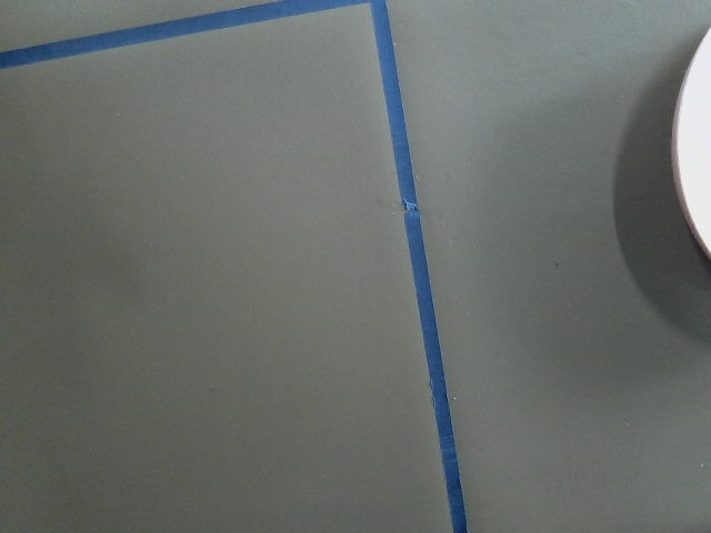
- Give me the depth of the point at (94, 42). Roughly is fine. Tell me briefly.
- The point at (94, 42) is at a depth of 0.32 metres.
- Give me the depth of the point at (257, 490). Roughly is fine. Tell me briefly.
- The point at (257, 490) is at a depth of 0.35 metres.
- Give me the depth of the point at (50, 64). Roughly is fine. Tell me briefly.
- The point at (50, 64) is at a depth of 0.32 metres.
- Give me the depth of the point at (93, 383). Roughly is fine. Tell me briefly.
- The point at (93, 383) is at a depth of 0.34 metres.
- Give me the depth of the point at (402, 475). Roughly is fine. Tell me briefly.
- The point at (402, 475) is at a depth of 0.35 metres.
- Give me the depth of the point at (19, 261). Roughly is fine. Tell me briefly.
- The point at (19, 261) is at a depth of 0.34 metres.
